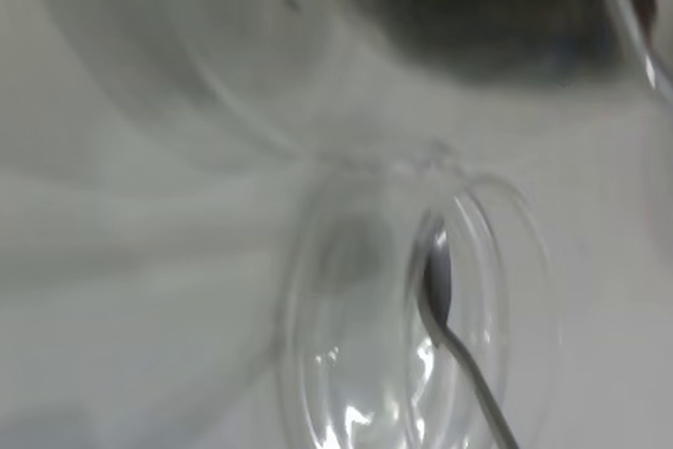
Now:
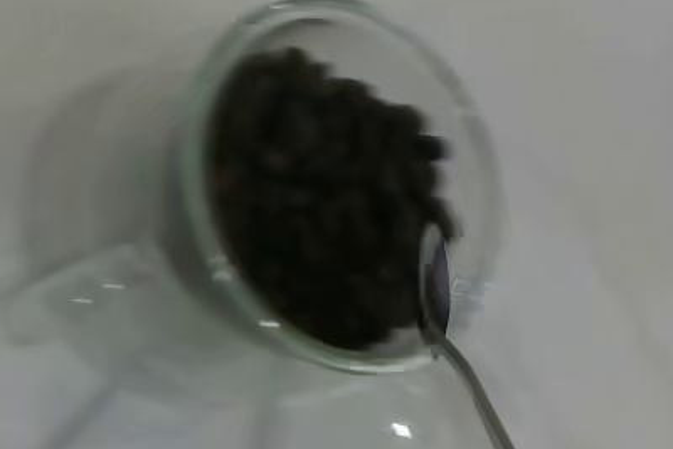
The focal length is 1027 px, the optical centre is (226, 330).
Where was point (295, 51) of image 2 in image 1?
out of view
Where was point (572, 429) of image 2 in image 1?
[520, 327]
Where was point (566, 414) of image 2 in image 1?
[518, 307]
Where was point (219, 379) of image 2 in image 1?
[218, 128]
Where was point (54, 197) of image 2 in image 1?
out of view
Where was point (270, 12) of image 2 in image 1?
out of view
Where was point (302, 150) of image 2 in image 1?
out of view
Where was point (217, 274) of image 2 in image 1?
out of view
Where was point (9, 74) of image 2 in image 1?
out of view
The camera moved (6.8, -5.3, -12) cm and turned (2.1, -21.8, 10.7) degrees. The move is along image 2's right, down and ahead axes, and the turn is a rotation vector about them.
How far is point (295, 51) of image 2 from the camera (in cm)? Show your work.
Match in image 1: out of view, so can't triangulate
Depth ≈ 25.1 cm
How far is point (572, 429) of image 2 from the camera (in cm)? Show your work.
Match in image 1: (520, 327)
Lens distortion: small
Corrected for the turn = (520, 327) rotated by (-2.1, 21.8, -10.7) degrees = (1015, 260)
Parallax in x = 1015 - 572 = 443 px
Pixels from centre = 1015 - 226 = 789 px
Depth = (focal length * move right - pixels from centre * move ahead) / parallax = (1027 * 6.8 - 789 * (-12)) / 443 = (6983.6 - (-9468)) / 443 = 16451.6 / 443 = 37.1 cm
